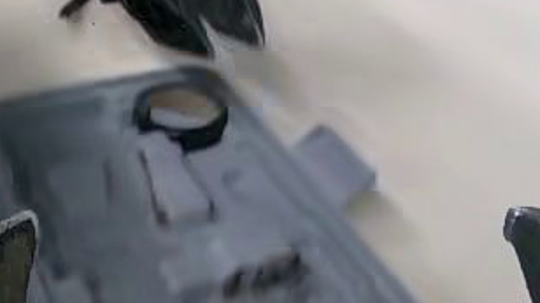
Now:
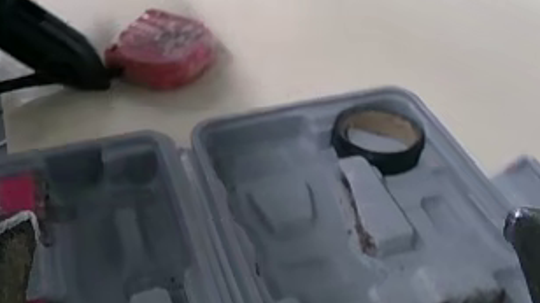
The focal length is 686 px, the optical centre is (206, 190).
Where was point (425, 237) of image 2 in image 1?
[223, 209]
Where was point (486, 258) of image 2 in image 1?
[284, 227]
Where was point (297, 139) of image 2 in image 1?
[96, 118]
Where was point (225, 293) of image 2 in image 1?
out of view
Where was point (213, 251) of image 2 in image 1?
out of view
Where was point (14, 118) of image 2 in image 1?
out of view
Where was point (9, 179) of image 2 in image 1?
out of view
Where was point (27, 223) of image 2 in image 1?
on the gripper
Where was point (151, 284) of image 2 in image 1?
out of view
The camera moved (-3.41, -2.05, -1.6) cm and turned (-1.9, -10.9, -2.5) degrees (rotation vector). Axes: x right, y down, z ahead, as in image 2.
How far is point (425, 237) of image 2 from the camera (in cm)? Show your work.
Match in image 1: (223, 209)
Lens distortion: small
With the camera's turn undone = (223, 209) rotated by (1.9, 10.9, 2.5) degrees = (355, 190)
Shift in x = 355 - 425 = -70 px
Pixels from centre = 355 - 206 = 149 px
Depth = (focal length * move right - pixels from centre * move ahead) / shift = (686 * (-3.41) - 149 * (-1.6)) / (-70) = (-2339.26 - (-238.4)) / (-70) = -2100.86 / (-70) = 30.0 cm
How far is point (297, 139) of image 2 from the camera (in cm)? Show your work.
Match in image 1: (96, 118)
Lens distortion: small
With the camera's turn undone = (96, 118) rotated by (1.9, 10.9, 2.5) degrees = (231, 94)
Shift in x = 231 - 297 = -66 px
Pixels from centre = 231 - 206 = 25 px
Depth = (focal length * move right - pixels from centre * move ahead) / shift = (686 * (-3.41) - 25 * (-1.6)) / (-66) = (-2339.26 - (-40)) / (-66) = -2299.26 / (-66) = 34.8 cm
